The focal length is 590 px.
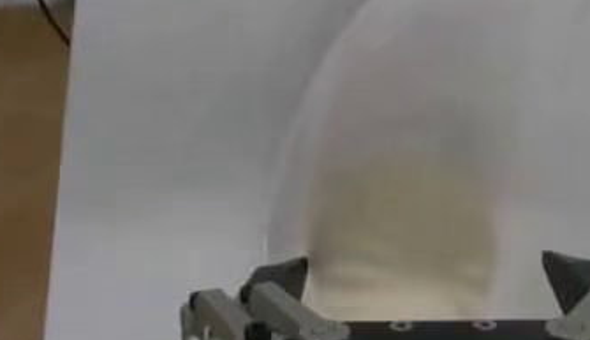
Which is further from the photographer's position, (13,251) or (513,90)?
(13,251)

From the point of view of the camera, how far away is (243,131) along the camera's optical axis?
0.259 m

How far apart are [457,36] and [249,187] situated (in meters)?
0.111

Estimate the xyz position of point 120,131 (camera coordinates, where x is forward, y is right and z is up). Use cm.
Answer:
(26.1, -7.1, 1.7)

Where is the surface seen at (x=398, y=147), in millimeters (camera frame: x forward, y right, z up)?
(251, 46, 10)

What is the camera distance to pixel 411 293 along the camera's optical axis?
0.859 feet

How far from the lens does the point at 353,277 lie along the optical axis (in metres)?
0.259

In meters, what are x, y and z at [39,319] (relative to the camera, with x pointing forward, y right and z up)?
(1.085, -0.415, -0.246)

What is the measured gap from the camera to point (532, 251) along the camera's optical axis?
259 millimetres

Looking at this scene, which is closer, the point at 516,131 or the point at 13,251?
the point at 516,131

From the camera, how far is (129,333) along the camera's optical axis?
0.274 metres

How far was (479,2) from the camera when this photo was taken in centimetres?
23.5

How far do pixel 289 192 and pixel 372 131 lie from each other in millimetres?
43

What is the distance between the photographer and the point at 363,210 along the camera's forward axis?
0.838 ft

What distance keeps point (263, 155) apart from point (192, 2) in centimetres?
7.1

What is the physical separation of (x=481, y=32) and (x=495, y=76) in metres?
0.021

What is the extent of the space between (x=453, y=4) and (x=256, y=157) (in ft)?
0.351

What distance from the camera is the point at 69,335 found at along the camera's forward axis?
27.5cm

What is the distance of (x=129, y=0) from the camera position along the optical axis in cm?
25.3

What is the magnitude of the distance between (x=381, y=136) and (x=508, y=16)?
0.249 ft

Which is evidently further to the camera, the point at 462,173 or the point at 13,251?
the point at 13,251
